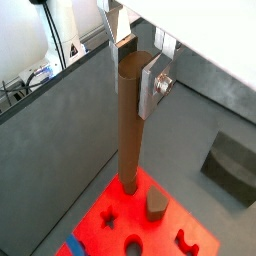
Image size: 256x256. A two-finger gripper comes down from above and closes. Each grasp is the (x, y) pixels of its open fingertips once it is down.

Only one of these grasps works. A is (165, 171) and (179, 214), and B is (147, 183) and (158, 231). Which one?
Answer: B

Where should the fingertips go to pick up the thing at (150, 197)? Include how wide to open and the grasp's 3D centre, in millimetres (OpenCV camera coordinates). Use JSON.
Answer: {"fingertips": [[140, 201], [170, 216]], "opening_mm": 64, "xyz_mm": [61, 122, 316]}

